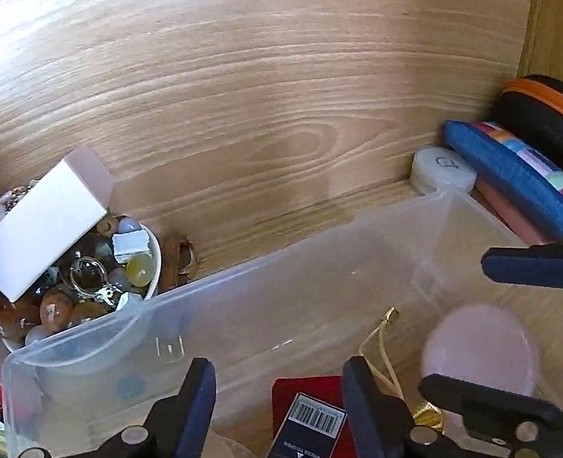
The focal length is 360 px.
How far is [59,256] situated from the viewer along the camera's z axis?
147 millimetres

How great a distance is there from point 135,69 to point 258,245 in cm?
16.0

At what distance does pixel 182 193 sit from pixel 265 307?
114mm

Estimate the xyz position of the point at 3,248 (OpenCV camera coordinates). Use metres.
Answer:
(-0.129, 0.004, 0.130)

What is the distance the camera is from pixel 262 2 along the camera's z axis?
0.193 meters

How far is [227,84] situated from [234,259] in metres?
0.127

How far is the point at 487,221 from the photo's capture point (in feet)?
0.583

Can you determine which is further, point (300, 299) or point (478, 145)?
point (478, 145)

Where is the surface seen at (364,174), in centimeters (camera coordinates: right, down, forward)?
(7.5, -5.1, 32.0)

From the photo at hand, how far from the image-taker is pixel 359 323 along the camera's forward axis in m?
0.214

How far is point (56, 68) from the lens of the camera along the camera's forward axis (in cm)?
15.8

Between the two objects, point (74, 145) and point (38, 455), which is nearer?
point (38, 455)

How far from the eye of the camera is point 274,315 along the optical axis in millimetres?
183

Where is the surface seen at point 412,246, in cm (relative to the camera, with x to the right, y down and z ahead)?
(7.9, 0.9, 20.8)

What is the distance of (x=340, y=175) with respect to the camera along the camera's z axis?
0.308 meters

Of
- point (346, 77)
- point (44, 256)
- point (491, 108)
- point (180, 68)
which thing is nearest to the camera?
point (44, 256)

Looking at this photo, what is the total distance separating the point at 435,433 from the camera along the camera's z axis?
0.070 m

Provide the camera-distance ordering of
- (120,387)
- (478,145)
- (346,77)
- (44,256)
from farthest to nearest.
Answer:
(478,145) → (346,77) → (120,387) → (44,256)

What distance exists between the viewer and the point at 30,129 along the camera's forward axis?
169 millimetres

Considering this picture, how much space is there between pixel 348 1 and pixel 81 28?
173mm

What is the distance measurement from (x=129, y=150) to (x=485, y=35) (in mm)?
337

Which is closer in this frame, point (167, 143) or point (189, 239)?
point (167, 143)

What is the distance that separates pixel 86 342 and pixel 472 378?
6.91 inches
